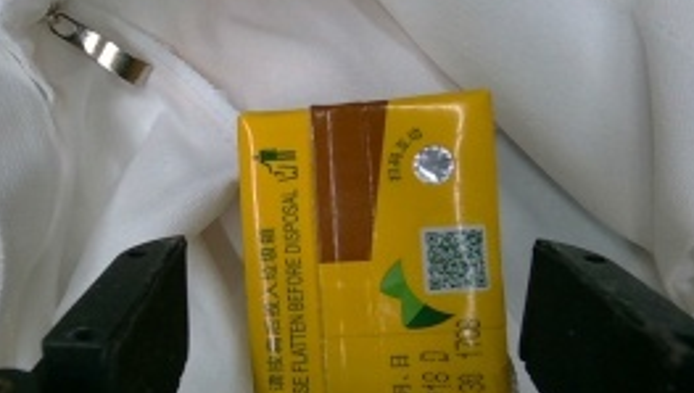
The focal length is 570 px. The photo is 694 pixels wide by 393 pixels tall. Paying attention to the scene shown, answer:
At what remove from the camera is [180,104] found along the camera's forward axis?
0.174 metres

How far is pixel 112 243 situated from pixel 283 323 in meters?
0.087

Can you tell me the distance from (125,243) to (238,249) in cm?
4.7

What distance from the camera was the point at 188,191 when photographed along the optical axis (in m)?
0.152

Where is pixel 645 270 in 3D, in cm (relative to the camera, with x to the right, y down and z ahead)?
(10.0, 2.5, 19.9)

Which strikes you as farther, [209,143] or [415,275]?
[209,143]

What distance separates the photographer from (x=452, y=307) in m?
0.086

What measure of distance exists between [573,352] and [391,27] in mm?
135

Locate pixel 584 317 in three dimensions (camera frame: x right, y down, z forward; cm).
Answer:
(3.4, 1.8, 8.4)

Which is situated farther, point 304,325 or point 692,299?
point 692,299

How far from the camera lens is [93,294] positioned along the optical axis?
76 mm

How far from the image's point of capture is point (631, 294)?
0.265 feet

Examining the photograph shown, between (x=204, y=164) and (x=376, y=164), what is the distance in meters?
0.081

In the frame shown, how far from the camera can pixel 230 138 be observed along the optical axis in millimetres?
159

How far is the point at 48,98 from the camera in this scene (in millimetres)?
147

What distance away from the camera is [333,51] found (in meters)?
0.185

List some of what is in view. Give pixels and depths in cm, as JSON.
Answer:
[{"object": "white cloth bag", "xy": [587, 61], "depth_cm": 17.7}, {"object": "yellow drink carton", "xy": [378, 304], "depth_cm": 8.6}]

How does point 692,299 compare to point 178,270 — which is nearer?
point 178,270
